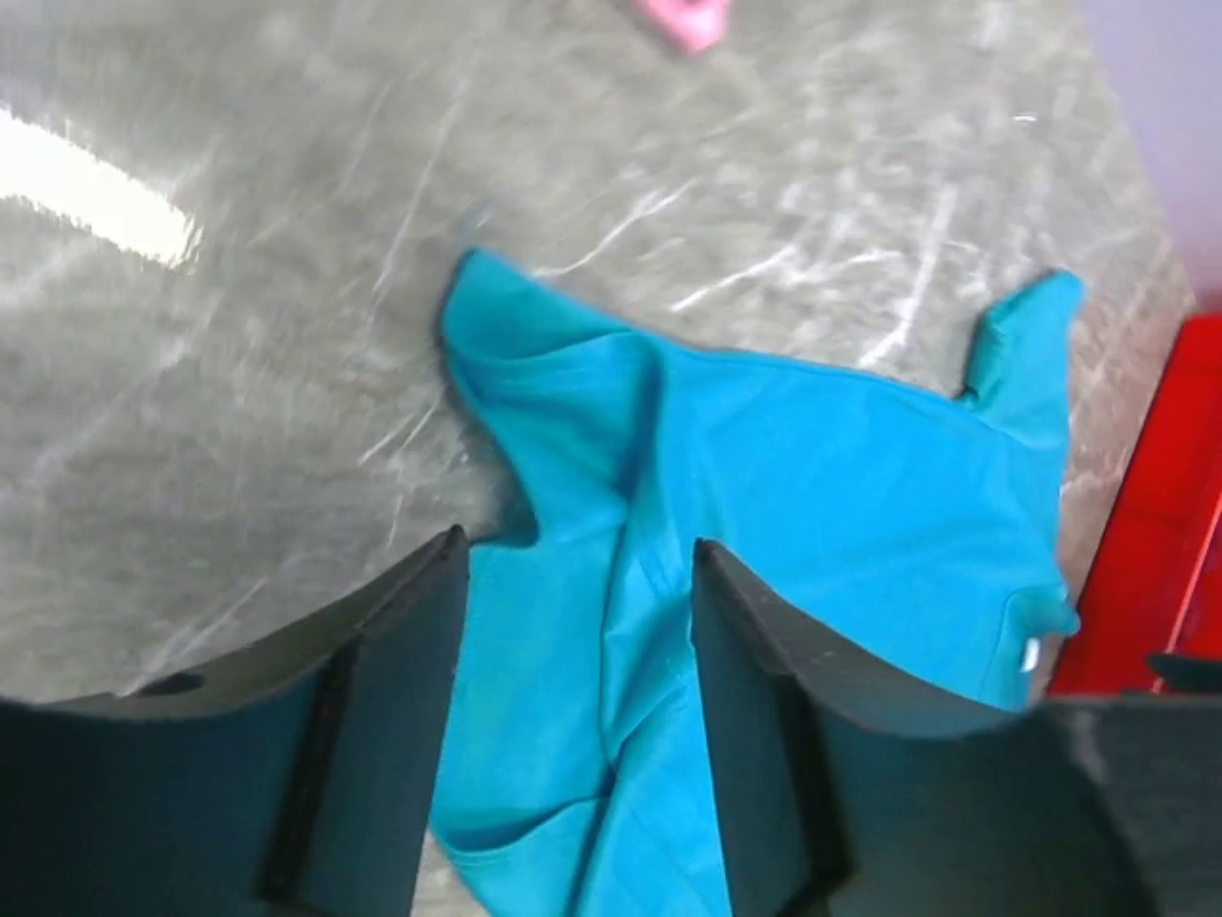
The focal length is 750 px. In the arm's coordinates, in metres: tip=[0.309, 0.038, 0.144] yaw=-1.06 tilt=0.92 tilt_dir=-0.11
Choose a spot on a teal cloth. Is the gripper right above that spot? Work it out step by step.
Teal cloth: pixel (892, 505)
Where the gripper would land: (354, 455)
Error right in the picture: about 0.321 m
Error up in the picture: about -0.058 m
Picture right, in the arm's axes = (cos(yaw), sin(yaw)) = (cos(-1.06), sin(-1.06)) = (0.489, -0.872)
Picture up, in the arm's axes = (-sin(yaw), cos(yaw)) = (0.872, 0.489)
Move = error right * picture right + error up * picture up = 0.321 * (0.489, -0.872) + (-0.058) * (0.872, 0.489) = (0.106, -0.308) m
Goal = tip + move = (0.309, 0.038) + (0.106, -0.308) = (0.415, -0.270) m
Distance to move = sqrt(0.106^2 + (-0.308)^2) = 0.326 m
Lined up (within 0.02 m)? 0.326 >= 0.02, so no
